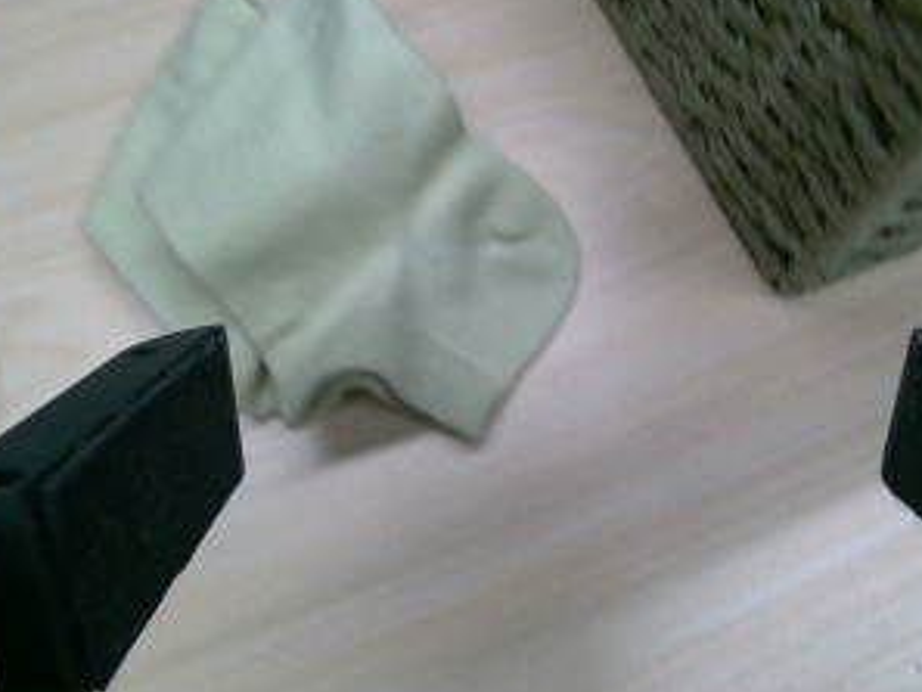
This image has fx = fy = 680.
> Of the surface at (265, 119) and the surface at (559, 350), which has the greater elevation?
the surface at (265, 119)
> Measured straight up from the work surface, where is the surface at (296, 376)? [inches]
0.7 inches
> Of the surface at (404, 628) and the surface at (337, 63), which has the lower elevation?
the surface at (404, 628)
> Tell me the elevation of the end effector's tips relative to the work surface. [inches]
2.7 inches
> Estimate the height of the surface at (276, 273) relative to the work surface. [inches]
1.0 inches
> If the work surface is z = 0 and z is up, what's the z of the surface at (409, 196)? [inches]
0.9 inches
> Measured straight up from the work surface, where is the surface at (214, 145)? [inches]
1.4 inches
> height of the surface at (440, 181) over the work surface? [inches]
0.9 inches
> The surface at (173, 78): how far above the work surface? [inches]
0.7 inches
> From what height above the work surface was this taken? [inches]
6.9 inches
